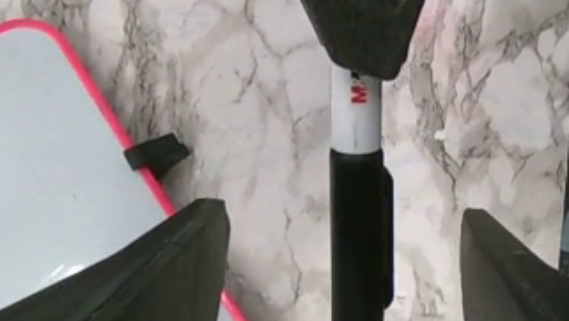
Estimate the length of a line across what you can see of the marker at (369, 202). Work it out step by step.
Real size ~ 1.2 cm
Endpoints: (330, 202), (392, 202)
Size in the image = 392 - 330 = 62 px
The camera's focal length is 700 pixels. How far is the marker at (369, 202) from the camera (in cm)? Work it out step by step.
Distance from the camera = focal length * real size / size in the image = 700 * 1.2 / 62 = 13.5 cm
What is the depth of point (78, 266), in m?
0.367
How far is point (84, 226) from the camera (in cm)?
37.5
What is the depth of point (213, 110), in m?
0.425
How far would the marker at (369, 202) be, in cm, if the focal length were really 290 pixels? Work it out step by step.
Distance from the camera = focal length * real size / size in the image = 290 * 1.2 / 62 = 5.6 cm
